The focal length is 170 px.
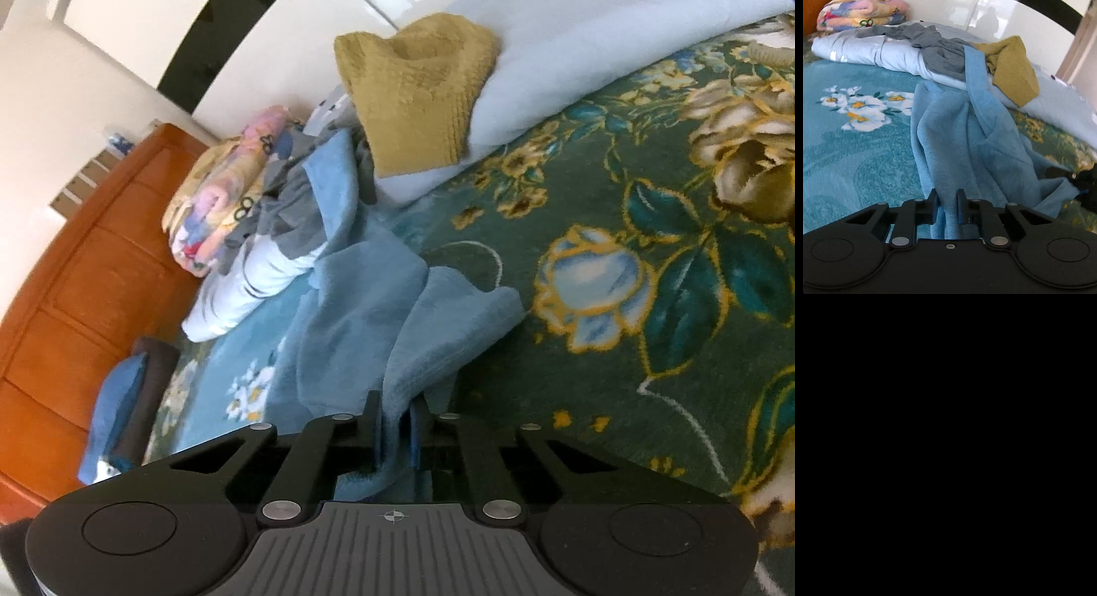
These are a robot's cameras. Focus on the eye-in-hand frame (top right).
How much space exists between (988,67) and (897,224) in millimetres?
427

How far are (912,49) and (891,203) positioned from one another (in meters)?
0.366

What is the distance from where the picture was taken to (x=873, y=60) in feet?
1.183

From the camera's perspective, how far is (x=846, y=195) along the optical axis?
150 millimetres

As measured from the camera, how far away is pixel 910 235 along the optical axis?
2.44 inches

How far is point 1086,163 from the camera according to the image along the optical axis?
339mm

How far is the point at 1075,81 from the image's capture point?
237.7 cm

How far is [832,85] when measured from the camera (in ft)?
0.943

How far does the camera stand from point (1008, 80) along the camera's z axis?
36.3 centimetres

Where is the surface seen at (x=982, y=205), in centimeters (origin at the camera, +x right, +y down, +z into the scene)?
(1.9, 3.5, 9.5)

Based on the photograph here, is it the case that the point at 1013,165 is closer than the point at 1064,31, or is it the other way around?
the point at 1013,165

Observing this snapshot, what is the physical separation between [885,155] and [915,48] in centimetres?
31.0

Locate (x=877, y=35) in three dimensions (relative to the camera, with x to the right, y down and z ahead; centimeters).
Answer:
(-22.7, -34.9, 40.8)

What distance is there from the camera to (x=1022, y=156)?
210 millimetres

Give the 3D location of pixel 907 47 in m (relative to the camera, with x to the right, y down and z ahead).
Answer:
(-0.109, -0.254, 0.368)

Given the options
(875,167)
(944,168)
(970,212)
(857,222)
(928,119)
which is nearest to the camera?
(857,222)

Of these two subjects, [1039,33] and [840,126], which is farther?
[1039,33]

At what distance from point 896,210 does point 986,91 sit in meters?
0.282

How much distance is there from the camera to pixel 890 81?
1.126 ft

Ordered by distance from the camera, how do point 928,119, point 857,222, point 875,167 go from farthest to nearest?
point 928,119 → point 875,167 → point 857,222

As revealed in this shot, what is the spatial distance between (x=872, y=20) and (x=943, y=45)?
0.716 meters

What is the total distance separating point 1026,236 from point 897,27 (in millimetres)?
666
